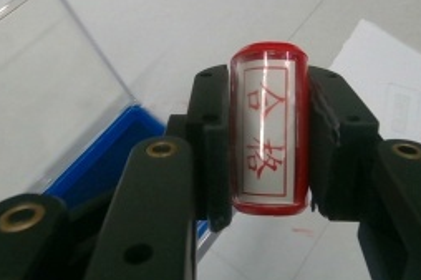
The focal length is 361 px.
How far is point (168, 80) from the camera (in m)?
0.245
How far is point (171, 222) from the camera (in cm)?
6.0
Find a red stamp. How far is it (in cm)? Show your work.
Location: (267, 131)
Edges: (269, 42), (269, 214)
Apparent size = 214 - 42 = 172 px
Physical size ≈ 4.8 cm
Distance from the camera = focal length * physical size / apparent size = 361 * 4.8 / 172 = 10.1 cm
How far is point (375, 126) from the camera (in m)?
0.082
